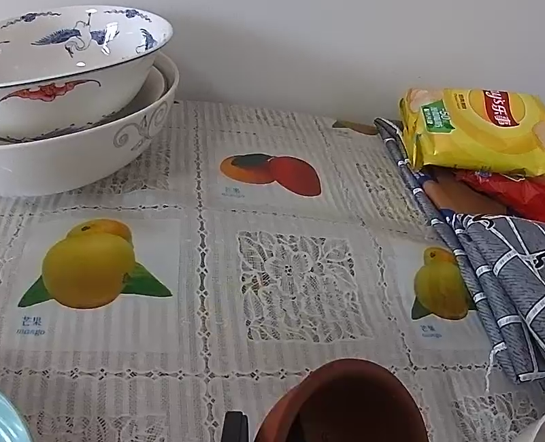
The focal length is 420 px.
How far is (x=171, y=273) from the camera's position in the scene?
244mm

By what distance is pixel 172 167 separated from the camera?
1.059ft

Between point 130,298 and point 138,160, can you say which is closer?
point 130,298

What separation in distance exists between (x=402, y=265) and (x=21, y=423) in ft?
0.852

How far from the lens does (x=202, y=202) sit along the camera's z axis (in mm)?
298

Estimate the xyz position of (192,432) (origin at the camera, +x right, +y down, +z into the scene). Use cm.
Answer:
(-3.8, 9.9, 17.8)

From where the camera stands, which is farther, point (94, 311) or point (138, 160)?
point (138, 160)

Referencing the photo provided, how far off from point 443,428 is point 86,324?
0.702 ft

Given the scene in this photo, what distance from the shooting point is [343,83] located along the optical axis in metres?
0.452

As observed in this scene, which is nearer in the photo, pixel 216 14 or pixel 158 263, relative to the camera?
pixel 158 263

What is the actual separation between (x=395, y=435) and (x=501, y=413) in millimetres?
163

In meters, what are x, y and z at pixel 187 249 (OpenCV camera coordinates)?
(-0.053, 0.017, 0.260)

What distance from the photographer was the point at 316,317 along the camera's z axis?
9.78 inches

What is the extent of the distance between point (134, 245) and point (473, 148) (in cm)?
30.7

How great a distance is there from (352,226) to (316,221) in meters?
0.029

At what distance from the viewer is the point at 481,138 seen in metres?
0.361

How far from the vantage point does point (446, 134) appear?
36.6 centimetres

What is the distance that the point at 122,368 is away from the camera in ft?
0.635

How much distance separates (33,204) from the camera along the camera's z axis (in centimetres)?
26.4

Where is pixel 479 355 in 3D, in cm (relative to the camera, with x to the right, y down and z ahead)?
(14.8, 8.8, 25.9)

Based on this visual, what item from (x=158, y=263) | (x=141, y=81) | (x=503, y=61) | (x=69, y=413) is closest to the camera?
(x=69, y=413)

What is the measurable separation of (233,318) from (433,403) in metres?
0.132

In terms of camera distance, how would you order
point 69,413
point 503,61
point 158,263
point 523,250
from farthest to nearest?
point 503,61, point 523,250, point 158,263, point 69,413
